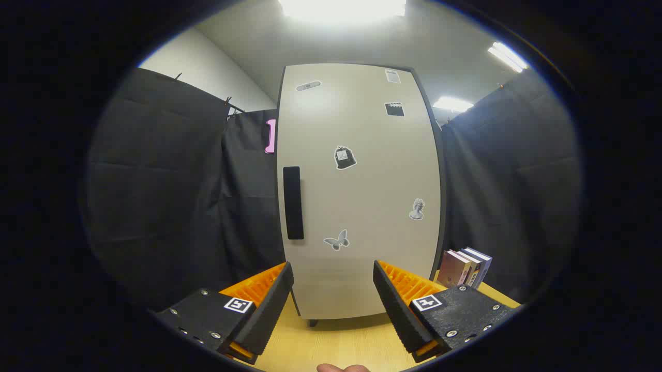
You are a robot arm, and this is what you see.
Q: distance between the spot at pixel (x=455, y=222) and the cabinet at (x=356, y=191)?
A. 2.026 meters B. 0.449 meters C. 0.954 meters
Answer: C. 0.954 meters
Now determine: the spot at pixel (x=359, y=170) or the spot at pixel (x=455, y=222), which is farther from the camera?
A. the spot at pixel (x=359, y=170) B. the spot at pixel (x=455, y=222)
Answer: B. the spot at pixel (x=455, y=222)
I'd like the distance from the camera to the spot at pixel (x=356, y=199).
A. 0.208 meters B. 0.543 meters C. 0.877 meters D. 0.336 meters
Answer: D. 0.336 meters
